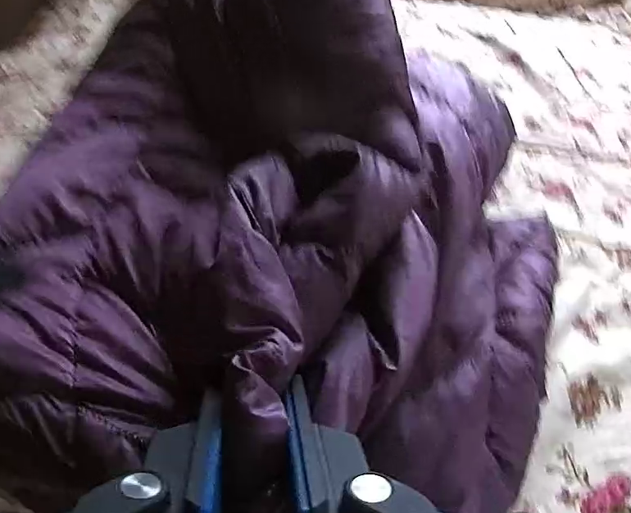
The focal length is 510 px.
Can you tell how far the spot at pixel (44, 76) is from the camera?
That's 49.5 cm.
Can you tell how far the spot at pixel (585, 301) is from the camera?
That's 26.5 cm.
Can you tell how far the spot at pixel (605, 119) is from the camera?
That's 40.2 cm.
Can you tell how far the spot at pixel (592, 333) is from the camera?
That's 24.9 cm.
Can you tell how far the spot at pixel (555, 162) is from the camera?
That's 35.6 cm.
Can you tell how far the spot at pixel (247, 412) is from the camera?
That's 9.9 cm.
